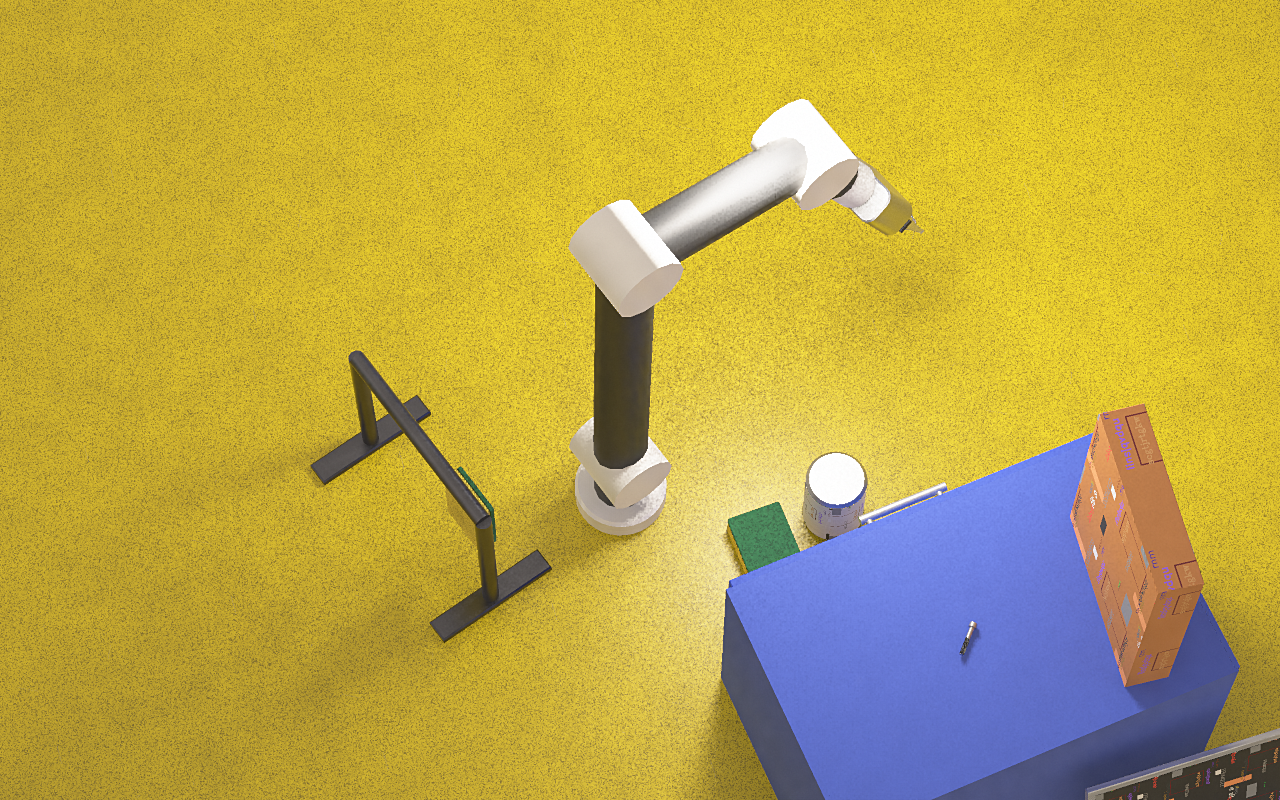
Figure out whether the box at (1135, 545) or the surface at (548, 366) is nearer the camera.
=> The box at (1135, 545).
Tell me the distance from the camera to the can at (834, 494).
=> Approx. 14.4 ft.
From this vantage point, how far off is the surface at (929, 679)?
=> Approx. 13.5 ft.
